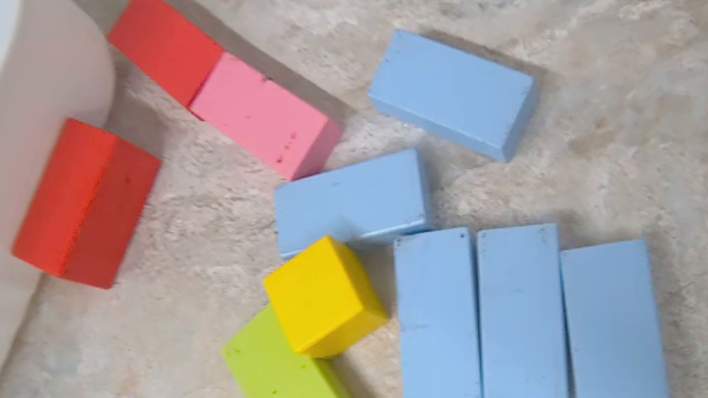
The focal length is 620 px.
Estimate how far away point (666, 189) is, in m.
0.226
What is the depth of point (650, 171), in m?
0.229
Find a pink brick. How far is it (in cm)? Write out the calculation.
Position in the image: (246, 105)
Opposite edges: (247, 148), (285, 89)
Apparent size = √((285 - 247)² + (148 - 89)²) = 70 px
True size ≈ 2.8 cm
Distance from the camera = focal length · true size / apparent size = 620 · 2.8 / 70 = 24.8 cm
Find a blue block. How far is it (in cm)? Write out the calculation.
Position in the image: (442, 90)
Opposite edges: (382, 64), (526, 122)
Apparent size = √((526 - 382)² + (122 - 64)²) = 155 px
True size ≈ 6.3 cm
Distance from the camera = focal length · true size / apparent size = 620 · 6.3 / 155 = 25.2 cm
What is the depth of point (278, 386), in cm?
23.6
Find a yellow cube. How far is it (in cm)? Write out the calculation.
Position in the image: (319, 290)
Opposite edges: (279, 323), (367, 276)
Apparent size = √((367 - 279)² + (323 - 276)²) = 100 px
True size ≈ 3.5 cm
Distance from the camera = focal length · true size / apparent size = 620 · 3.5 / 100 = 21.7 cm
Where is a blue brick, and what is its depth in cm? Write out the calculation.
Position in the image: (363, 201)
Opposite edges: (277, 227), (426, 187)
Apparent size = √((426 - 277)² + (227 - 187)²) = 154 px
True size ≈ 6.2 cm
Distance from the camera = focal length · true size / apparent size = 620 · 6.2 / 154 = 25.0 cm
